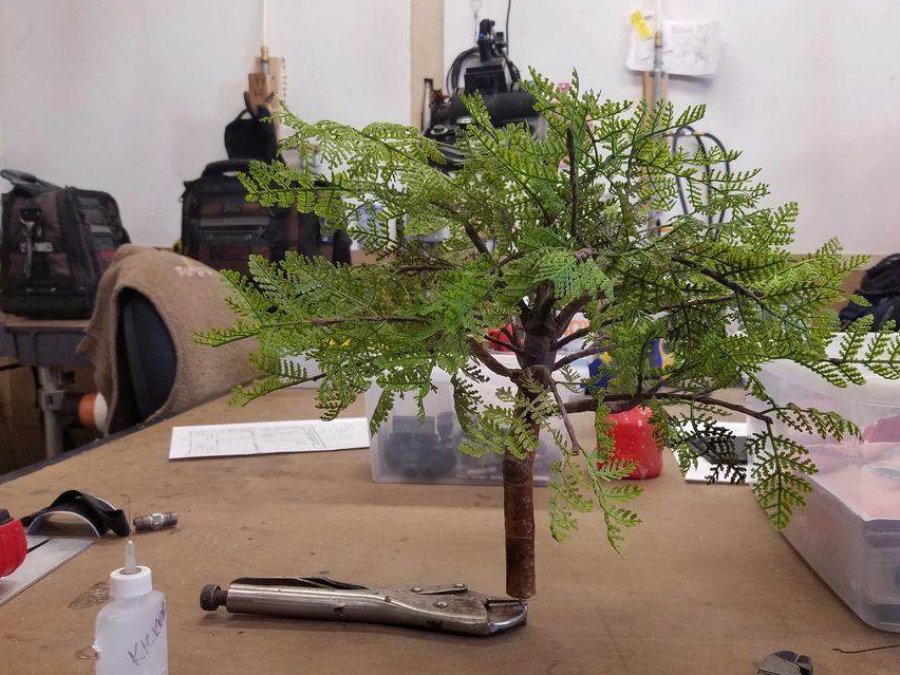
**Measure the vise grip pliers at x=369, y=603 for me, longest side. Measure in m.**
0.232 metres.

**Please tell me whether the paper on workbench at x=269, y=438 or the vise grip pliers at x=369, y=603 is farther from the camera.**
The paper on workbench.

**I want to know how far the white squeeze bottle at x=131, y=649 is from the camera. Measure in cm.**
59.9 centimetres.

